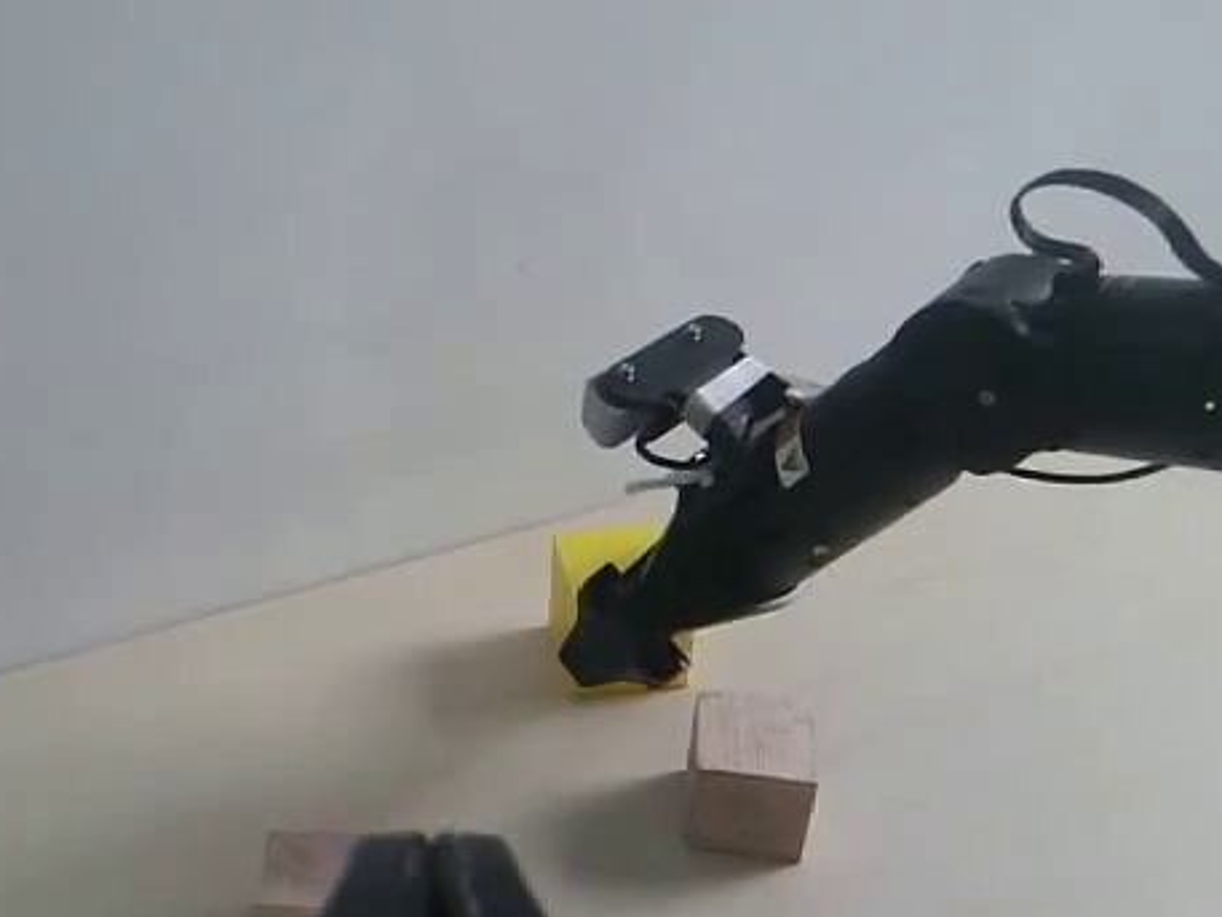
Locate a tiny cube and estimate the distance from the camera (centimeters).
<298, 883>, 51.1 cm
Point to any medium-small cube, then give the depth in centimeters.
<758, 773>, 54.3 cm
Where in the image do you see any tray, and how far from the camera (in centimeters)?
I can't tell, because I don't see any tray.
